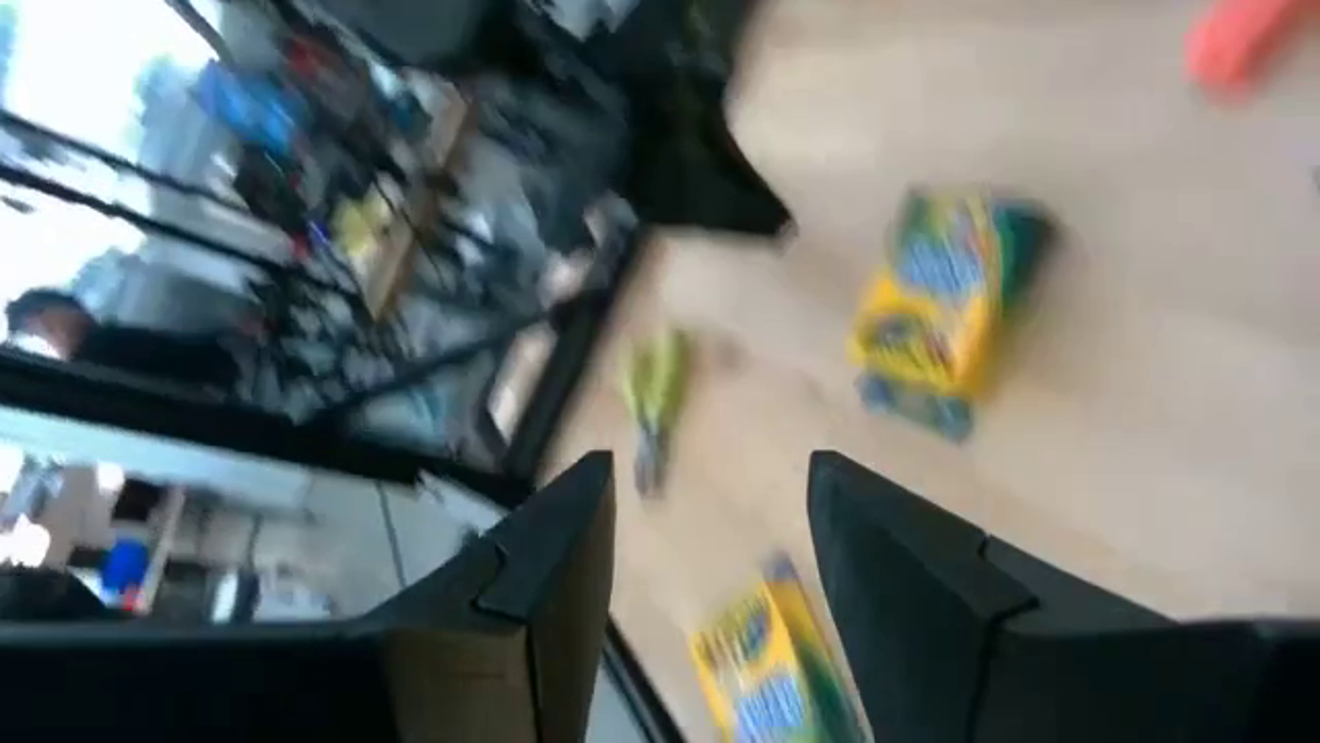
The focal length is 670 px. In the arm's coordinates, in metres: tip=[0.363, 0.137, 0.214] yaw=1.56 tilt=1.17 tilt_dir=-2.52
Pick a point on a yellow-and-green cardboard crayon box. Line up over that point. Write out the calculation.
Yellow-and-green cardboard crayon box: at (772, 680)
Going straight down, the gripper lands at: (1231, 602)
Error right in the picture ≈ -0.197 m
Error up in the picture ≈ -0.017 m
Picture right, in the arm's axes = (cos(yaw), sin(yaw)) = (cos(1.56), sin(1.56)) = (0.011, 1.000)
Picture up, in the arm's axes = (-sin(yaw), cos(yaw)) = (-1.000, 0.011)
Move = error right × picture right + error up × picture up = -0.197 × (0.011, 1.000) + (-0.017) × (-1.000, 0.011) = (0.015, -0.197) m
Target = tip + move = (0.363, 0.137) + (0.015, -0.197) = (0.378, -0.060) m
Length of the move = √(0.015² + (-0.197)²) = 0.198 m
Lined up before moving (within 0.02 m)? 0.198 ≥ 0.02, so no
